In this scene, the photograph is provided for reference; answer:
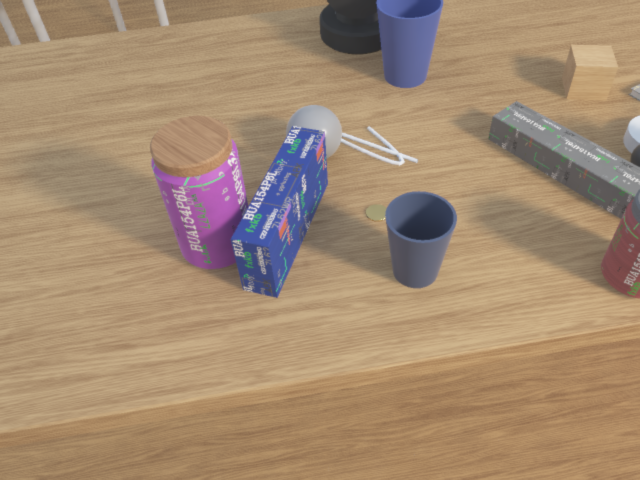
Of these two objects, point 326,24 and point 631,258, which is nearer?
point 631,258

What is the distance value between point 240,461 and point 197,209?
2.623 ft

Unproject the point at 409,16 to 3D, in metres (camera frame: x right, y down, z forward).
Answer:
(0.123, -0.307, 0.835)

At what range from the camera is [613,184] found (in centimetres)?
64.9

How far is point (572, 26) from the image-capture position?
3.047ft

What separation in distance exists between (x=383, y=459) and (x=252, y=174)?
0.721 meters

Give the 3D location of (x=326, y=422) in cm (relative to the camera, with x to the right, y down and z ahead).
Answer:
(1.3, 37.9, 126.3)

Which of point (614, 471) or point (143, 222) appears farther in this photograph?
point (614, 471)

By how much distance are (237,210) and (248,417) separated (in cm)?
79.0

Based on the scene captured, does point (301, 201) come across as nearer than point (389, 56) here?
Yes

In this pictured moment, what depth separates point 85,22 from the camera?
2432mm

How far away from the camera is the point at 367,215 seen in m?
0.686

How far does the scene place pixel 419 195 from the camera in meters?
0.594

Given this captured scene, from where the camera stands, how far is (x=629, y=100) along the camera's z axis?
802 millimetres

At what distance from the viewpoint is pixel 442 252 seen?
1.894 ft

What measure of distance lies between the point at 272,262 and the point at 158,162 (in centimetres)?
13.9

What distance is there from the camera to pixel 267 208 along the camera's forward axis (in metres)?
0.591
